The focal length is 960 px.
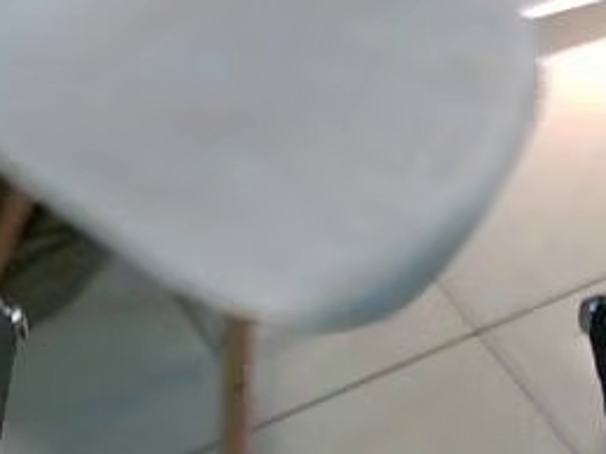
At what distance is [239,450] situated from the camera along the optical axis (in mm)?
773

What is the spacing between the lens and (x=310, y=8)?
77.6 centimetres

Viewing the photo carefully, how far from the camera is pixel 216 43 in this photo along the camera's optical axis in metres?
0.732

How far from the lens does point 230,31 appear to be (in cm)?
74.3

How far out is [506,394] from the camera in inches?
40.01

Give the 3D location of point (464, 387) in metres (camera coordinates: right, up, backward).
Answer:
(0.167, -0.167, -1.015)

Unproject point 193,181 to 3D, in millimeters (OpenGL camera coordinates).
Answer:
(-71, 30, -616)

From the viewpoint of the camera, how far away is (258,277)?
57.4 cm

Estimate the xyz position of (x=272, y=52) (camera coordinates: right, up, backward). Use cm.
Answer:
(-2.4, 13.4, -74.0)

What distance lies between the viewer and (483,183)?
0.656 m

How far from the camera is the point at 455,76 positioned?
0.767 meters

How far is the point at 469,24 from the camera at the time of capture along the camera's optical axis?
799mm
